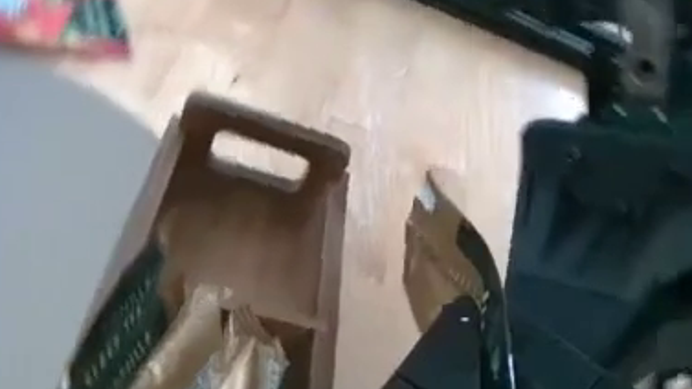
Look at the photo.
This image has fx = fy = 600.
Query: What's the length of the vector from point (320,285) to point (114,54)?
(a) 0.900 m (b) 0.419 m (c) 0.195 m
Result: c
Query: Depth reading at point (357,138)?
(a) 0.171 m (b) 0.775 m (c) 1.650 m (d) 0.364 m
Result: d
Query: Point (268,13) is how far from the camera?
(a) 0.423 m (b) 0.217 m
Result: a
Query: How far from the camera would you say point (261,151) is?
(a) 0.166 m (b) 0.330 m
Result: b
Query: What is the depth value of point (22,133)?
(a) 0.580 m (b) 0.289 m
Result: b
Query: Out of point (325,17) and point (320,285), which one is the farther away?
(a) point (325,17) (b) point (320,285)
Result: a
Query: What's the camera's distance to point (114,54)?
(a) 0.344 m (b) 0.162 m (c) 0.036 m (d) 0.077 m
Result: a
